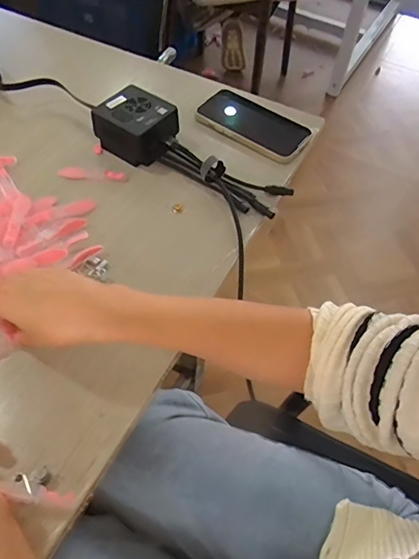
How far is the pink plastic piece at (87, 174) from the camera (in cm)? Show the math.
Edges: (57, 172), (126, 177)
True span across the line of sight ≈ 8.0 cm
Span in pixels = √((126 - 57)² + (177 - 172)²) = 69 px
Focal length ≈ 450 px
Depth = focal length · true span / span in pixels = 450 · 8.0 / 69 = 52.2 cm
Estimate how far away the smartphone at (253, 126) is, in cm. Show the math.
Edges: (202, 102), (301, 150)
True span across the line of sight ≈ 14.2 cm
Span in pixels = √((301 - 202)² + (150 - 102)²) = 110 px
Depth = focal length · true span / span in pixels = 450 · 14.2 / 110 = 58.1 cm
